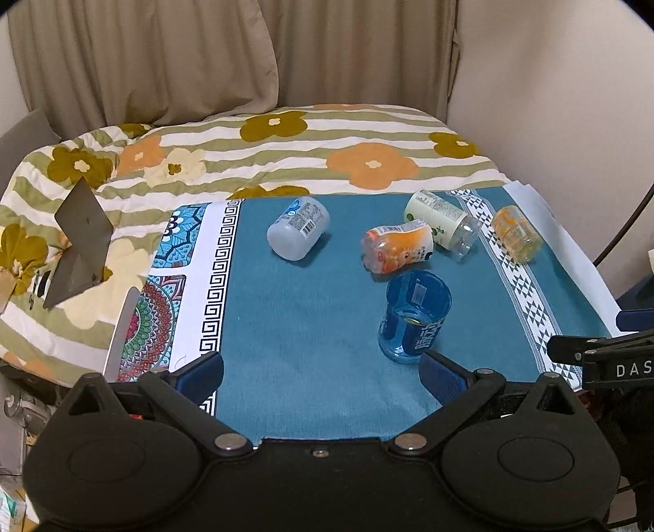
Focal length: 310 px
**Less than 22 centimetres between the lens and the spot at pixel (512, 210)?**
no

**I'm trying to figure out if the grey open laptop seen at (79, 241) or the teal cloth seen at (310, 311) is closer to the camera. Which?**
The teal cloth is closest.

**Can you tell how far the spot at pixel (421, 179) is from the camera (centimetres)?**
Depth: 88.0 centimetres.

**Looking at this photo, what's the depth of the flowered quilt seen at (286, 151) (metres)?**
Maybe 0.983 metres.

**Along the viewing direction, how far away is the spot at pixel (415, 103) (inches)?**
I'd estimate 55.6 inches.

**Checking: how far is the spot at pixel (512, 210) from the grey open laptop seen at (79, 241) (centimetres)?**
Close to 91.7 centimetres.

